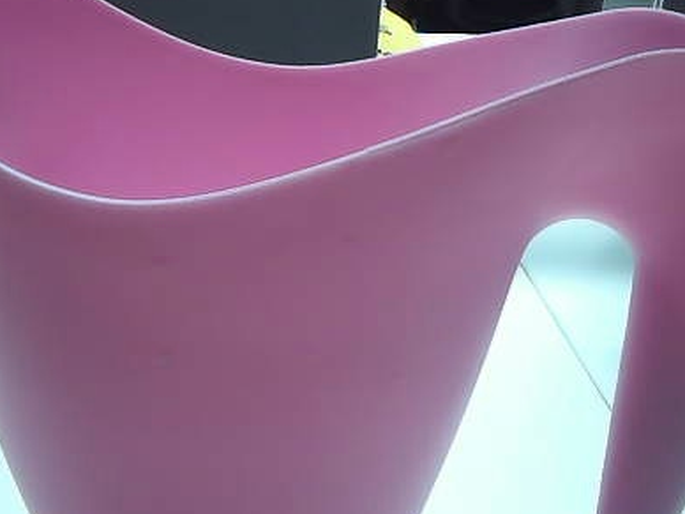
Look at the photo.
What's the distance from my viewpoint to the point at column 251, row 338? Roughly is fine. Answer: 16 cm
Not the pixel distance, the real one: how far is the watering can at column 258, row 301 from the point at column 251, row 338? Roughly is fine. Answer: 1 cm
Is the watering can at column 258, row 301 in front of the point at column 518, row 350, as seen from the camera? Answer yes or no. Answer: yes
Work out which of the point at column 426, row 219 and the point at column 401, row 444 is closer to the camera. Answer: the point at column 426, row 219
For the log: distance between the point at column 385, row 410 and the point at column 426, row 219? Roughly is fine. Answer: 5 cm
I'd like to know how much farther the point at column 385, row 410 is than the point at column 216, row 221 from where the camera is. Roughly is fine. Answer: 4 cm
Are the camera and the point at column 348, row 454 separated by more than 9 cm? Answer yes or no. Answer: yes
For the log: distance between the point at column 216, row 221 and the point at column 401, row 444? Roughly is fine. Answer: 8 cm
